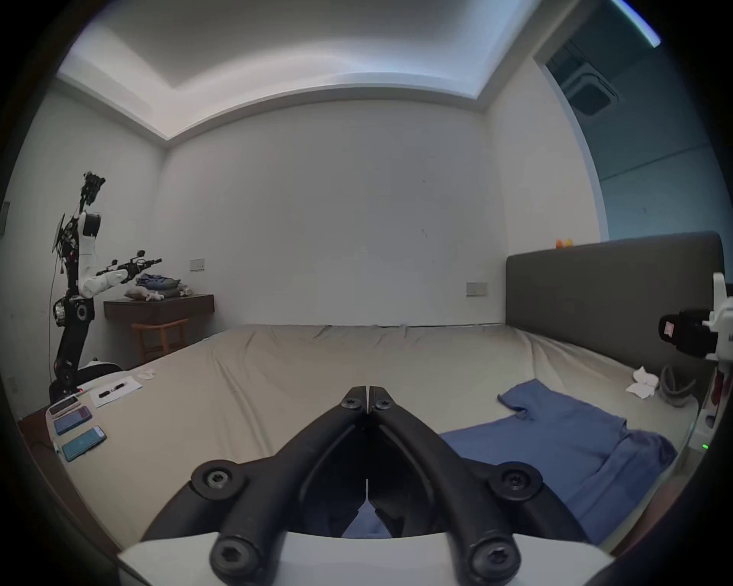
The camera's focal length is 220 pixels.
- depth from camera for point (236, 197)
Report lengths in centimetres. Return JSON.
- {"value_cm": 140.5}
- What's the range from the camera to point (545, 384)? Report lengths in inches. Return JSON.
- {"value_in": 19.8}
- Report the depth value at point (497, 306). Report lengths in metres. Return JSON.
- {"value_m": 1.452}
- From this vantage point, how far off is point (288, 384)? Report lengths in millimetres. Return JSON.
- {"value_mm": 634}
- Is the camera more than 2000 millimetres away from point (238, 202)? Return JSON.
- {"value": false}
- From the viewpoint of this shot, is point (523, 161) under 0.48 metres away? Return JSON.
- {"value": false}
